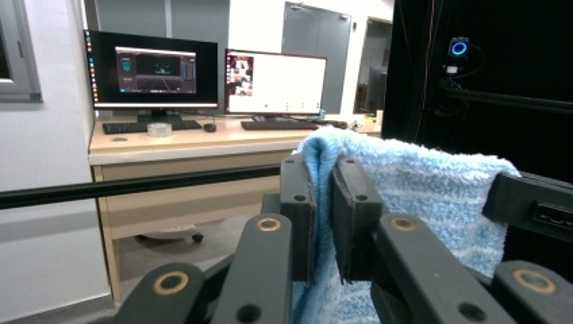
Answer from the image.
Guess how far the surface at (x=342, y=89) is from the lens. 5.09 m.
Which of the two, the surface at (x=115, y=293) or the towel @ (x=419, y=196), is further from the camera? The surface at (x=115, y=293).
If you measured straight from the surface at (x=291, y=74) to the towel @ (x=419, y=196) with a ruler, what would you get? 1.64 m.
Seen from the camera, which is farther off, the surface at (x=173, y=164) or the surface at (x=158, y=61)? The surface at (x=158, y=61).
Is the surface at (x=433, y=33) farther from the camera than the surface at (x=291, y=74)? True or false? False.
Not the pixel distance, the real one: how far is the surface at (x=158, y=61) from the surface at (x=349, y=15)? 4.09 m.
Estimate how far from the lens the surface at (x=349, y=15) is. 4.69 m.
